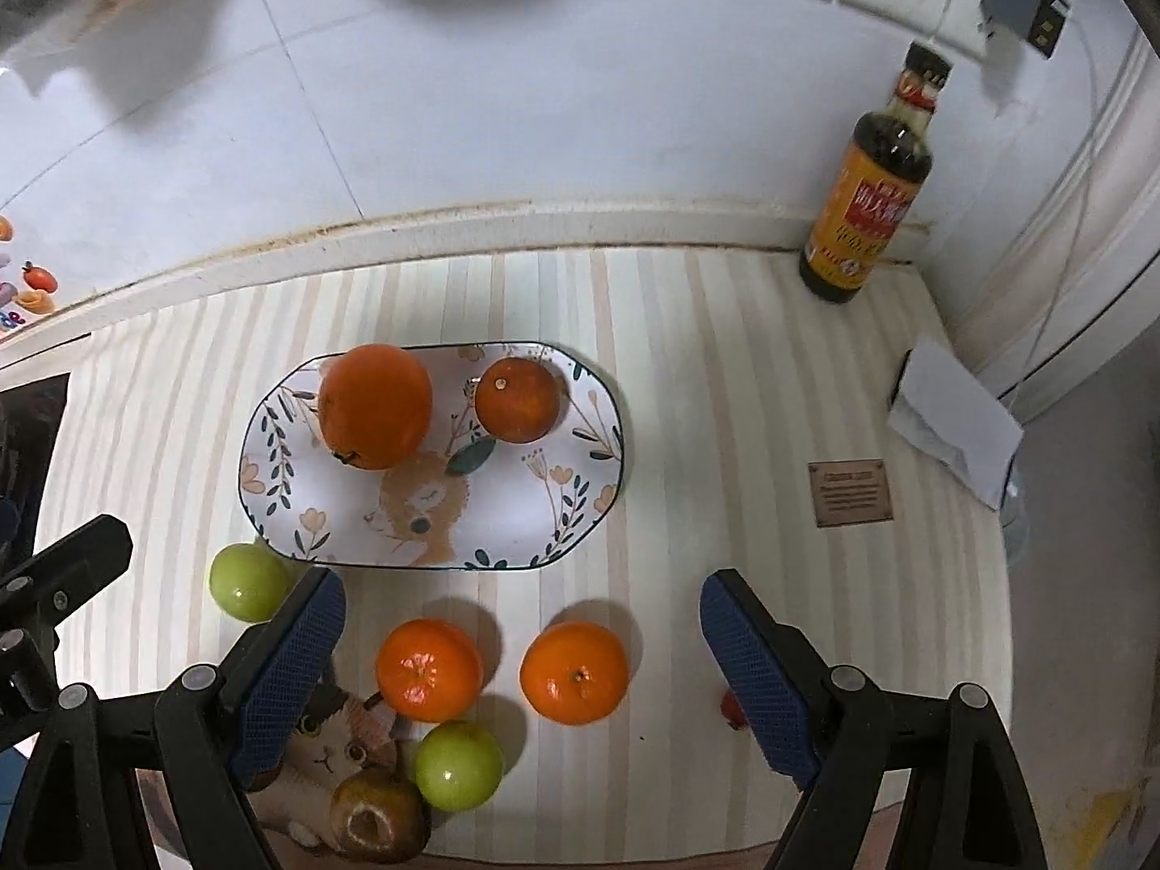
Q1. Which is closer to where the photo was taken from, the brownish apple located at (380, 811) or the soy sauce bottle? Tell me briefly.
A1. The brownish apple, it seems.

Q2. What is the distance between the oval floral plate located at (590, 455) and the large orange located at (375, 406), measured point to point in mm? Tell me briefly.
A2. It comes to 142 millimetres.

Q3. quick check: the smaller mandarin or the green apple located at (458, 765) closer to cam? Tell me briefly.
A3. the green apple

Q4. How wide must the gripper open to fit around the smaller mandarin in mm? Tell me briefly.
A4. Around 60 millimetres, I'd say.

